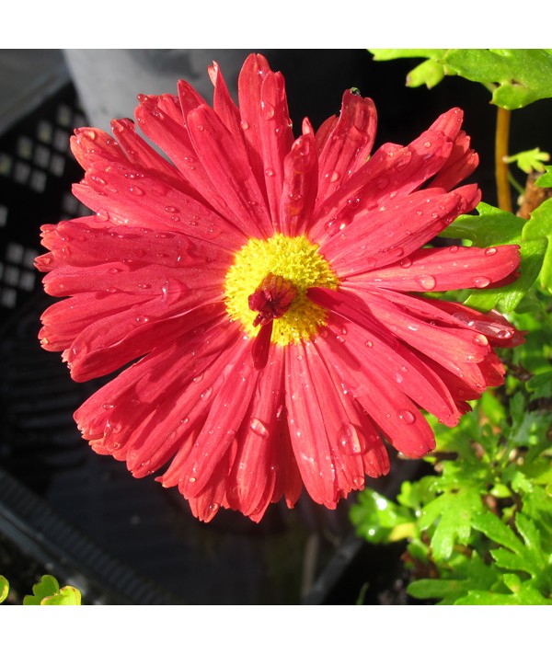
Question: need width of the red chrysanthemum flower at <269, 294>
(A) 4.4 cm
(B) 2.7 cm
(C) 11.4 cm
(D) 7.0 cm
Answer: D

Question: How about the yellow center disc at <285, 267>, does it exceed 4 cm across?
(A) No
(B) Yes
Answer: A

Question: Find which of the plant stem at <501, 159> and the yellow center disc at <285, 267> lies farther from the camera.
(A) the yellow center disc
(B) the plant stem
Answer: B

